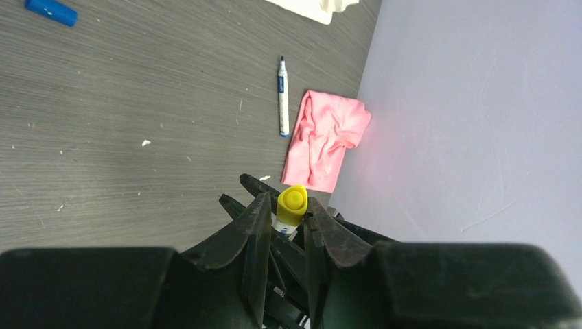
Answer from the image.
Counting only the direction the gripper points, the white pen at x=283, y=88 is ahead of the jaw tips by 338 mm.
